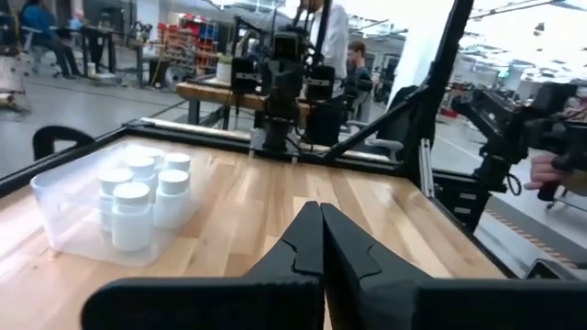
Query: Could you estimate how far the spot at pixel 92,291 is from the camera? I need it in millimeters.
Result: The spot at pixel 92,291 sits about 295mm away.
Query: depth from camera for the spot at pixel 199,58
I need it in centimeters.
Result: The depth is 432.1cm.
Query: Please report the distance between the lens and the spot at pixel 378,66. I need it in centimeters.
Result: I'd estimate 432.1cm.
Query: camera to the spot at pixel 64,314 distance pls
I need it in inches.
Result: The camera is 10.5in from the spot at pixel 64,314.
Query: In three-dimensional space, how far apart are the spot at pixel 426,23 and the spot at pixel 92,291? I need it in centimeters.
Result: Around 424.2cm.
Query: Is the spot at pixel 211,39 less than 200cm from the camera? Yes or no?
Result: no
